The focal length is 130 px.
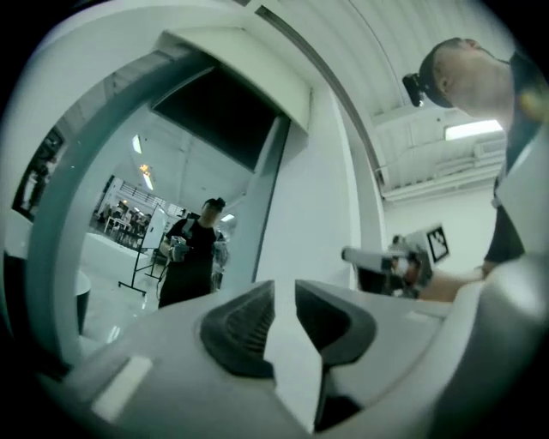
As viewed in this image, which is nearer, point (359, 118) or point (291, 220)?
point (291, 220)

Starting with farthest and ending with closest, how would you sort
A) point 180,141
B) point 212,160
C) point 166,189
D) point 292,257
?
point 166,189 > point 212,160 > point 180,141 > point 292,257

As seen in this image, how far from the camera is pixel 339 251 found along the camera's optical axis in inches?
11.03

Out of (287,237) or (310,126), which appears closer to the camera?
(287,237)

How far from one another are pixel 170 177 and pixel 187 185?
46.5 centimetres

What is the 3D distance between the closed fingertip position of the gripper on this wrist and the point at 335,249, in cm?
22.1

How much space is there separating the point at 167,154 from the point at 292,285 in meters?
3.01

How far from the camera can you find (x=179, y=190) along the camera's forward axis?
300.6 centimetres

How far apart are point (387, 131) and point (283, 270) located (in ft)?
6.55

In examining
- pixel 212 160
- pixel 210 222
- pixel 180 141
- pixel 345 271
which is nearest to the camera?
pixel 345 271

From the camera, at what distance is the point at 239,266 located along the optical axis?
562mm

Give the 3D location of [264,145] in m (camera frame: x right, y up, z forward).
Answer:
(-0.109, 0.576, 0.929)

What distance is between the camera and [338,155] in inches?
15.38

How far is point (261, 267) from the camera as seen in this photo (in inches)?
17.71

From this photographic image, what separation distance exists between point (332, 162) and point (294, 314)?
47.2 centimetres

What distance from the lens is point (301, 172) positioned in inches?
19.60

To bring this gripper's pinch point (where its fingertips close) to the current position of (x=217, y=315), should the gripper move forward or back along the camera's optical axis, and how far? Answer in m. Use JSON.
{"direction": "back", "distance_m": 0.056}

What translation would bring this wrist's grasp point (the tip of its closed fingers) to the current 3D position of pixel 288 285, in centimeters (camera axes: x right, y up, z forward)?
(2.0, -13.5, 22.8)

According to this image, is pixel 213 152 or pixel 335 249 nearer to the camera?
pixel 335 249

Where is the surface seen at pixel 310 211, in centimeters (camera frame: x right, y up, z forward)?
(9.7, 2.3, 39.1)

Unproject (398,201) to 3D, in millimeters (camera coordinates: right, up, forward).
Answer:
(2163, 320, 1834)

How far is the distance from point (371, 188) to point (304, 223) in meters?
1.04

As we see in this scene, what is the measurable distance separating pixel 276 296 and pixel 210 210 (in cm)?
91.9

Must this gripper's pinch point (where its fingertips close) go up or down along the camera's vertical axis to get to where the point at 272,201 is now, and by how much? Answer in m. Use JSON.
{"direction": "up", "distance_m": 0.128}

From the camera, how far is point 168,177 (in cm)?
250.2

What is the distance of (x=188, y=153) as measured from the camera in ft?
6.28

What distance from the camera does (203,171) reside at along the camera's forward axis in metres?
2.40
